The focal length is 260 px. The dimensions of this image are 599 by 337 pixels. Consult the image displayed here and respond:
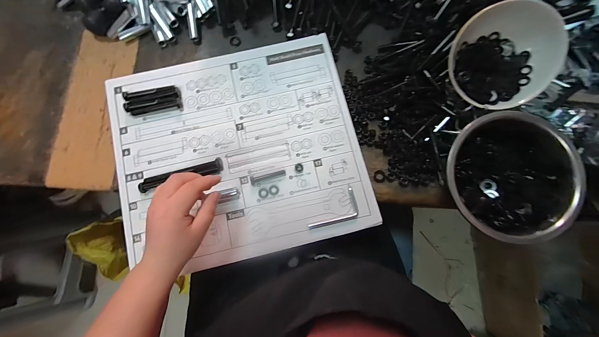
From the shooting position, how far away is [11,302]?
117.4 centimetres

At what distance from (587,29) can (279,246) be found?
1.982ft

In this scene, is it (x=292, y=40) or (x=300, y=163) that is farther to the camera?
(x=292, y=40)

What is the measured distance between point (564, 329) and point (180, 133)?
57.48 inches

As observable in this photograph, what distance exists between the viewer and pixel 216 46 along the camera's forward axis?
0.45 metres

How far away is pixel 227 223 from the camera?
1.278ft

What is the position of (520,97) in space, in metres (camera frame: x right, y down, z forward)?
(0.313, -0.101, 0.361)

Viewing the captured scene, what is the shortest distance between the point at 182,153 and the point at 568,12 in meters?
0.66

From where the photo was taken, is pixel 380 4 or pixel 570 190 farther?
pixel 380 4

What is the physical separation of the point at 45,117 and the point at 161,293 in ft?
1.28

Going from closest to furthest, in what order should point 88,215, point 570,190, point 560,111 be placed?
point 570,190 → point 560,111 → point 88,215

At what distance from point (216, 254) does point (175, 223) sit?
0.421 feet

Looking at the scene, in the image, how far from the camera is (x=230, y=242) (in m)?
0.38

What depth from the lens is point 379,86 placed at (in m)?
0.43

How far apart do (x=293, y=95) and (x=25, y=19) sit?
0.52 meters

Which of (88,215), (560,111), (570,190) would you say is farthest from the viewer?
(88,215)

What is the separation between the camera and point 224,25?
0.45 meters

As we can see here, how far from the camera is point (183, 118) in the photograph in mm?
418

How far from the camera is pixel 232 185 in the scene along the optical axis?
1.306 ft

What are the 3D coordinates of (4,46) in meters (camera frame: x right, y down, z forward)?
(-0.535, -0.223, 0.464)

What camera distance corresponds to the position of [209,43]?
17.77 inches

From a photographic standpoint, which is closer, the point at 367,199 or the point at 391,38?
the point at 367,199

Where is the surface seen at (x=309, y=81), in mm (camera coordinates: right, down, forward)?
(16, -146, 430)
